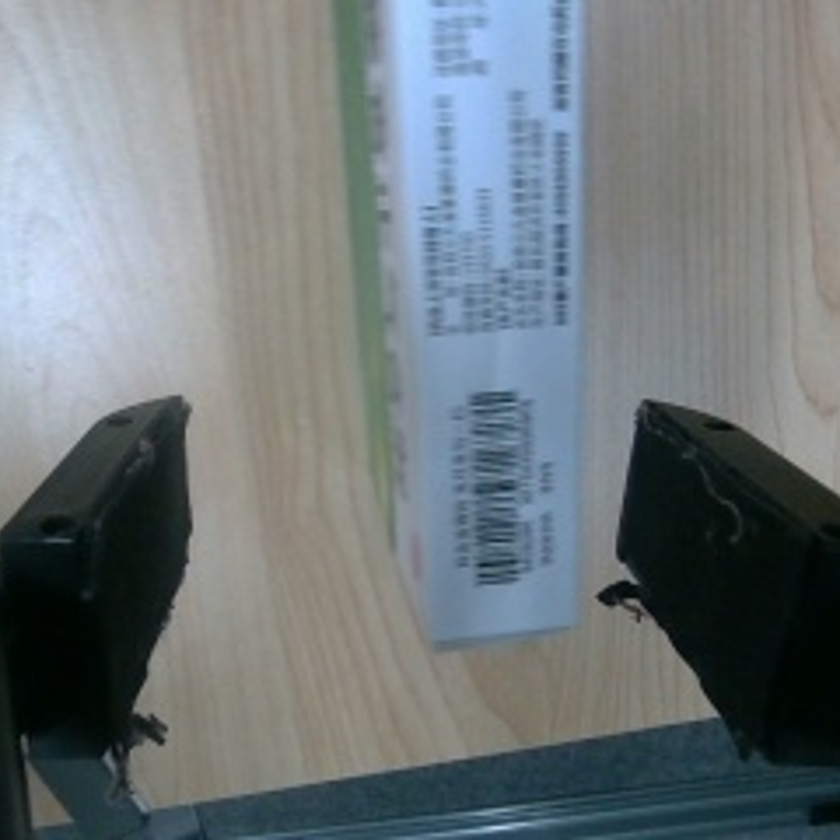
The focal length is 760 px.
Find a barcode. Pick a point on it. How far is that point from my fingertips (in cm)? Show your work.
Where the fingertips would meet: pixel (391, 463), depth ~ 11.2 cm
Barcode: pixel (495, 432), depth ~ 12.9 cm
Ahead = object depth - fingertip depth = 12.9 - 11.2 = 1.7 cm
Right of the fingertips ~ 1.9 cm
Down from the fingertips ~ -0.4 cm
Straight-line distance = sqrt(ahead**2 + right**2 + down**2) = sqrt(1.7**2 + 1.9**2 + (-0.4)**2) = 2.6 cm
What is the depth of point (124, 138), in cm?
20.0
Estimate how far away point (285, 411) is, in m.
0.23
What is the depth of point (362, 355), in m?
0.22
